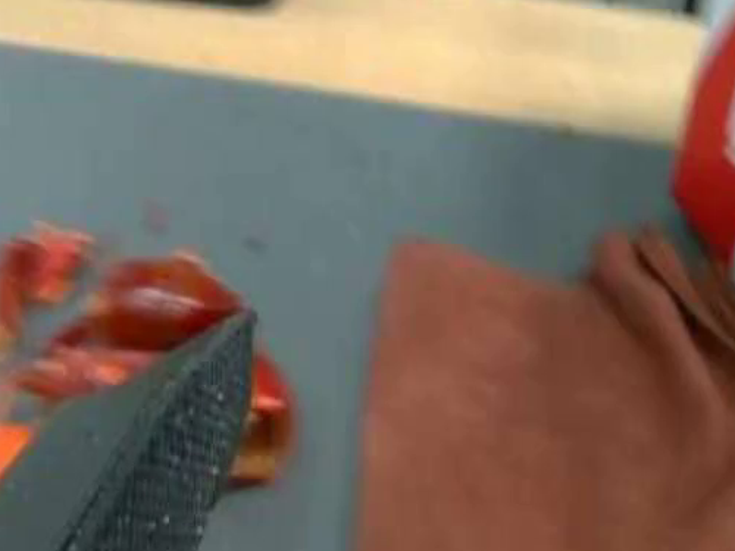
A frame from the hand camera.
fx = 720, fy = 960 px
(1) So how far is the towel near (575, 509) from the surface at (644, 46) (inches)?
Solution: 17.7
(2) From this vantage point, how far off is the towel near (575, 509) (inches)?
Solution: 7.9
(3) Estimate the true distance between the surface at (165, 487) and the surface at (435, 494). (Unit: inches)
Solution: 5.0
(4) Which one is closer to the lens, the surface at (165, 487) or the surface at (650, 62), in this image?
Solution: surface at (165, 487)
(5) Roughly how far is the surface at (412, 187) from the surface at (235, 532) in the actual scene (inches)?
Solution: 7.7
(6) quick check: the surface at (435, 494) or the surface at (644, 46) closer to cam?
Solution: surface at (435, 494)
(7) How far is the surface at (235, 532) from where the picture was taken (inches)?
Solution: 8.5
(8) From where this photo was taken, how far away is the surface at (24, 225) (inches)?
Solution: 13.4
